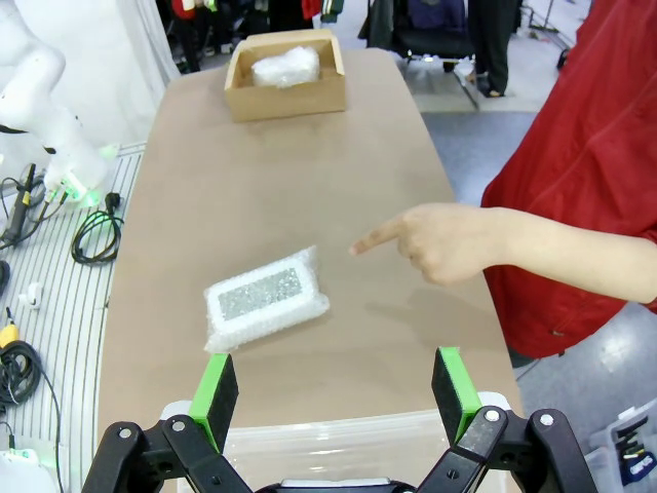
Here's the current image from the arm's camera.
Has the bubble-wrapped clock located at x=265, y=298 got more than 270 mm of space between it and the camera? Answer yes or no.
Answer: yes
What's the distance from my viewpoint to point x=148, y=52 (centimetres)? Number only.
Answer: 166.4
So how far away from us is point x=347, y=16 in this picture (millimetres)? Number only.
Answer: 2724
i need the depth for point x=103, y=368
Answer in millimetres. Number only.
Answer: 480
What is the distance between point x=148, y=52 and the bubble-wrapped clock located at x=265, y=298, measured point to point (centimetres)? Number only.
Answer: 189.3
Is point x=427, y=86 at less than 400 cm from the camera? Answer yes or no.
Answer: yes
